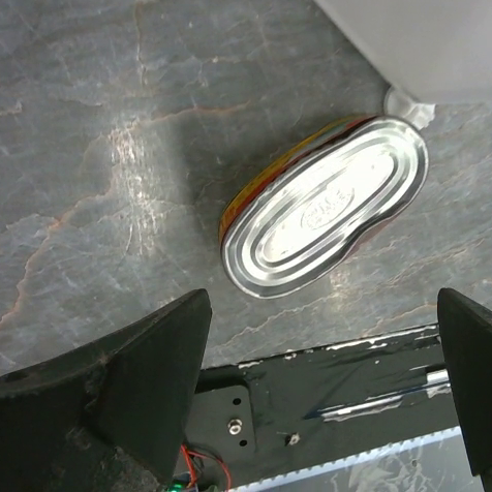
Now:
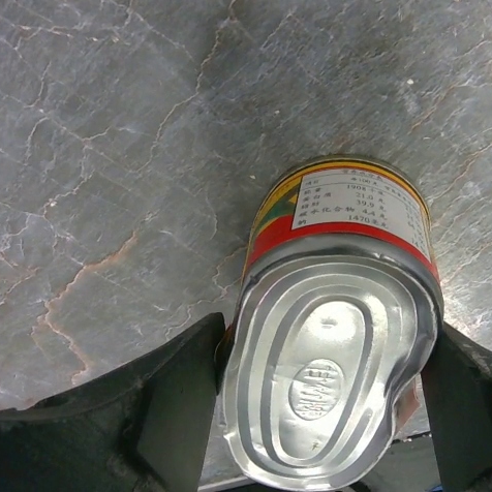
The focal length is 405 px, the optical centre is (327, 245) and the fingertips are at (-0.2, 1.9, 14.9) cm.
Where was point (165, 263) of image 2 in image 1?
[249, 130]
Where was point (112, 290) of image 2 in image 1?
[197, 133]
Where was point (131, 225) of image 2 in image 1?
[249, 97]
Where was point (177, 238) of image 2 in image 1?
[270, 117]
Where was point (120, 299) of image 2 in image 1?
[197, 142]
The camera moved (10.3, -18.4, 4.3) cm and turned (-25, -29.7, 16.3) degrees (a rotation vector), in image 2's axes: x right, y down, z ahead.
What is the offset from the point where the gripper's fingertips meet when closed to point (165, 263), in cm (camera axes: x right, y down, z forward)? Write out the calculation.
Match in image 1: (249, 130)
Lens distortion: small
With the camera's turn undone = (249, 130) rotated by (25, 29.7, -16.3) degrees = (403, -107)
Disparity in y = -107 - 263 = -370 px
Pixels from centre = -107 - 245 = -352 px
Depth = (focal length * move down - pixels from centre * move ahead) / disparity = (405 * (-18.4) - (-352) * 4.3) / (-370) = (-7452 - (-1513.6)) / (-370) = -5938.4 / (-370) = 16.0 cm
Right of the camera = (x - centre x) * depth / focal length = (165 - 327) * 16.0 / 405 = -6.4 cm
Down from the camera = (y - centre y) * depth / focal length = (263 - 245) * 16.0 / 405 = 0.7 cm
From the fingertips = (right, down, depth) - fingertips = (-6.4, 0.7, 16.0) - (-0.2, 1.9, 14.9) = (-6.2, -1.2, 1.1) cm
Between the fingers? no
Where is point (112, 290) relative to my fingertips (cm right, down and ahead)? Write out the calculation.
Match in image 1: (197, 133)
Lens distortion: small
With the camera's turn undone = (197, 133) rotated by (25, 29.7, -16.3) degrees = (348, -66)
Disparity in y = -66 - 290 = -356 px
Pixels from centre = -66 - 245 = -311 px
Depth = (focal length * move down - pixels from centre * move ahead) / disparity = (405 * (-18.4) - (-311) * 4.3) / (-356) = (-7452 - (-1337.3)) / (-356) = -6114.7 / (-356) = 17.2 cm
Right of the camera ≈ -9.3 cm
Down from the camera ≈ 2.0 cm
From the fingertips = (right, down, depth) - fingertips = (-9.3, 2.0, 17.2) - (-0.2, 1.9, 14.9) = (-9.1, 0.1, 2.3) cm
Between the fingers? no
